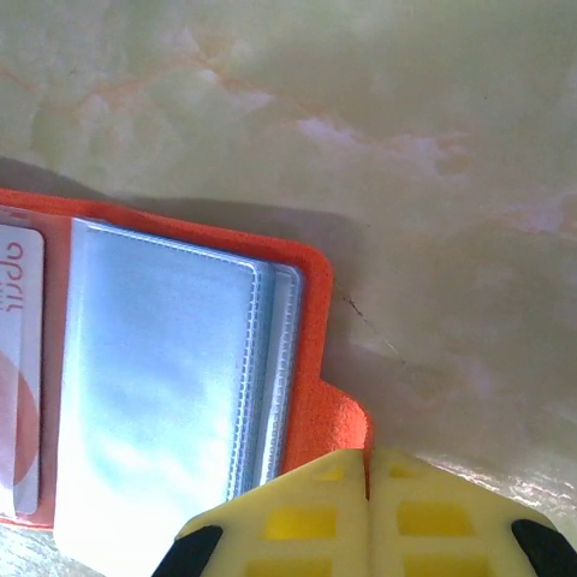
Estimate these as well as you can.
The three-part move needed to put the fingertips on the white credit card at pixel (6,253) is 9.7 centimetres left, 2.8 centimetres up and 4.9 centimetres forward.
